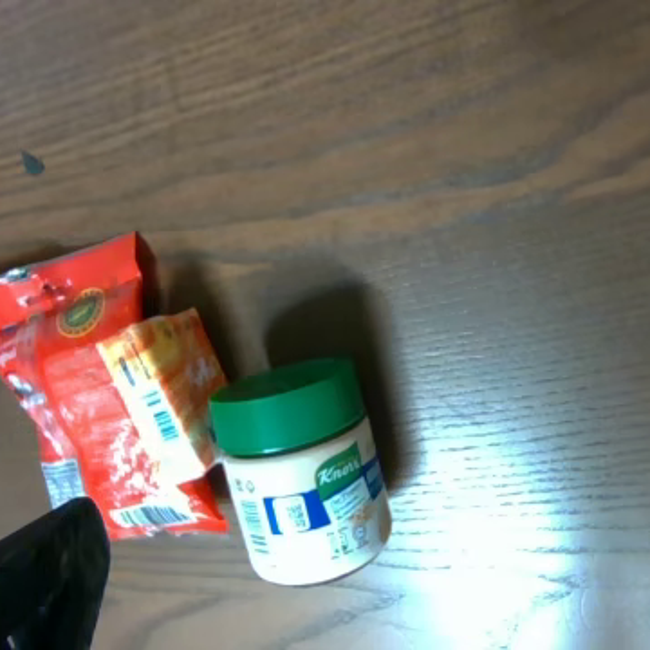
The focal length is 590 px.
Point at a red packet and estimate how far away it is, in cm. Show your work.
Location: (53, 307)
Opposite edges: (43, 264), (128, 537)
Size in pixels = sqrt((128 - 43)^2 + (537 - 264)^2) = 286 px
True size: about 15.1 cm
Depth = focal length * true size / size in pixels = 590 * 15.1 / 286 = 31.2 cm
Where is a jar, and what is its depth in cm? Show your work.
Location: (289, 416)
Opposite edges: (232, 493), (376, 454)
Size in pixels = sqrt((376 - 232)^2 + (493 - 454)^2) = 149 px
True size: about 6.2 cm
Depth = focal length * true size / size in pixels = 590 * 6.2 / 149 = 24.6 cm
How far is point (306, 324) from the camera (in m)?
0.288
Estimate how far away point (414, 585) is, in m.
0.300
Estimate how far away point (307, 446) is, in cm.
23.2
